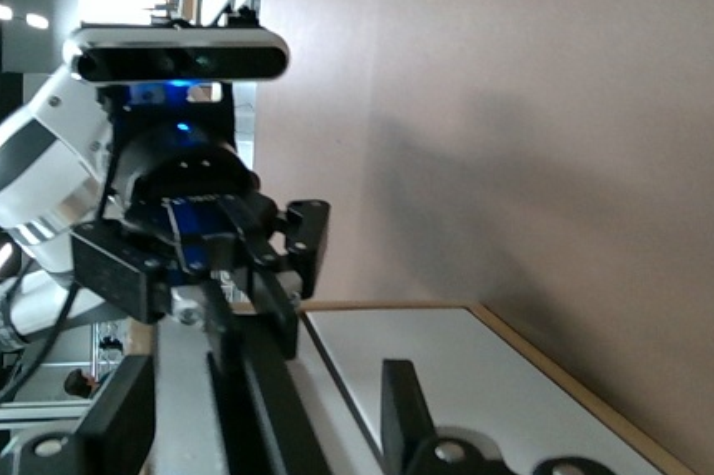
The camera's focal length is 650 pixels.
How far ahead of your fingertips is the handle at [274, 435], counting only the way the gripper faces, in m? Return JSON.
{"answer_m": 0.012}
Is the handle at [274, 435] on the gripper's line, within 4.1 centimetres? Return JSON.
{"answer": true}
